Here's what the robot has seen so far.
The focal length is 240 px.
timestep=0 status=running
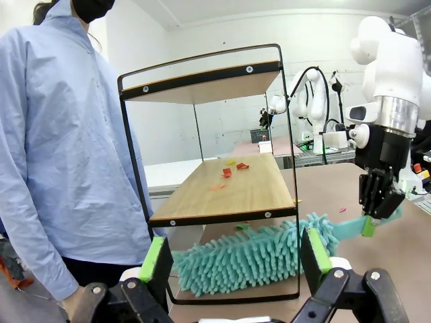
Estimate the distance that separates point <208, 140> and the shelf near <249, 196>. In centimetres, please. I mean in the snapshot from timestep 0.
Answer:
About 324.2 centimeters.
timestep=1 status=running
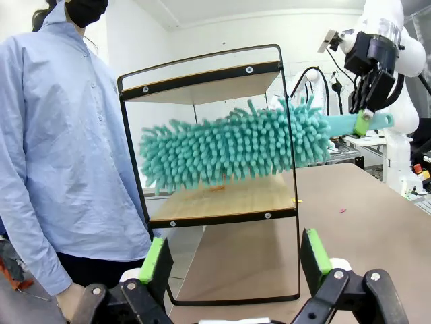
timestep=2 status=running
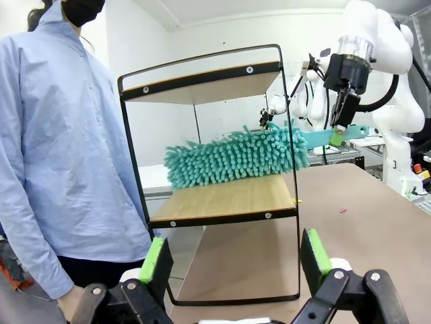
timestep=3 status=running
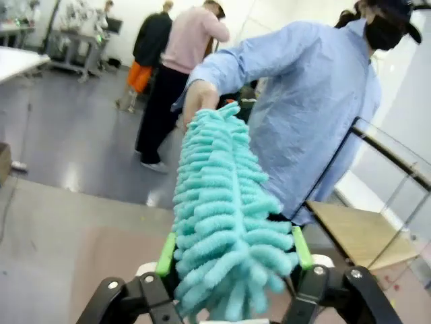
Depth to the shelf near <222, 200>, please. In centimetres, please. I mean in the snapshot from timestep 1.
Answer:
Its depth is about 37.6 centimeters.
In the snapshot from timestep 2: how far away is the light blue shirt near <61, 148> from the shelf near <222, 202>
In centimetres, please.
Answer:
Close to 32.1 centimeters.
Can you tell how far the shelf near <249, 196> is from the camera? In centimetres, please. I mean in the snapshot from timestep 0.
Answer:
I'd say 36.4 centimeters.
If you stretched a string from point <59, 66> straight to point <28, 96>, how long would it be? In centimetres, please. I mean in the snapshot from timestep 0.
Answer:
~8.8 centimeters
